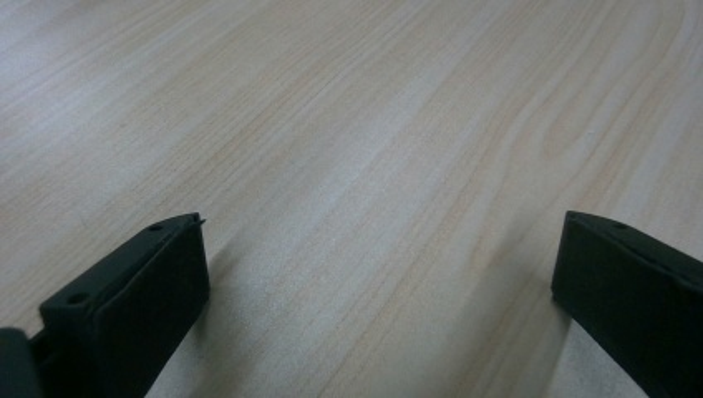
Measured point to point, the surface at [481, 226] and the surface at [549, 22] are 103 mm apart.
Of the surface at [549, 22] and the surface at [481, 226], the lower depth value goes to the surface at [481, 226].
Looking through the camera, the surface at [174, 181] is about 113 mm away.
